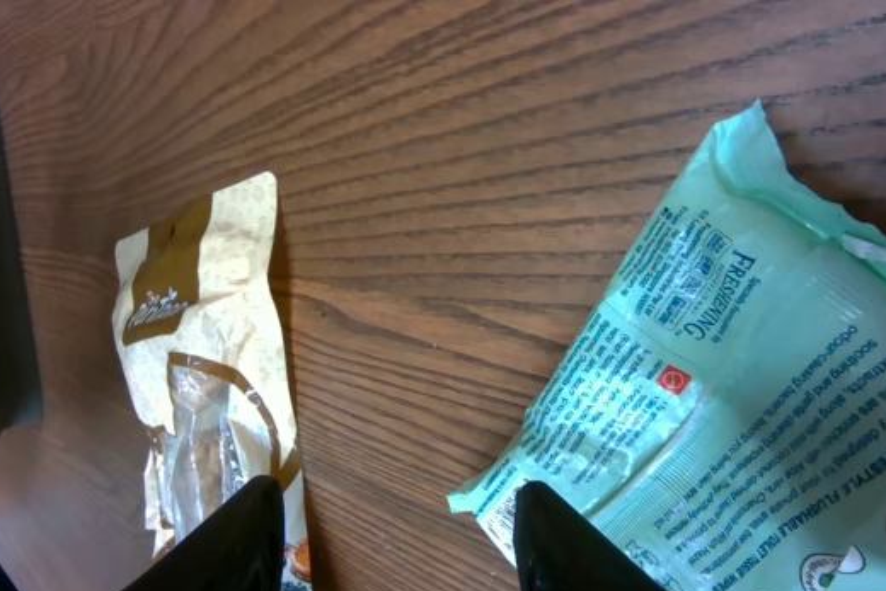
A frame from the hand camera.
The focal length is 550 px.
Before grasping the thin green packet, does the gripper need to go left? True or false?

False.

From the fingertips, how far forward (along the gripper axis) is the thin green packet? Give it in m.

It's 0.011 m.

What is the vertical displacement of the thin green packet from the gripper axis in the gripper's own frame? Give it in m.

Estimate: 0.007 m up.

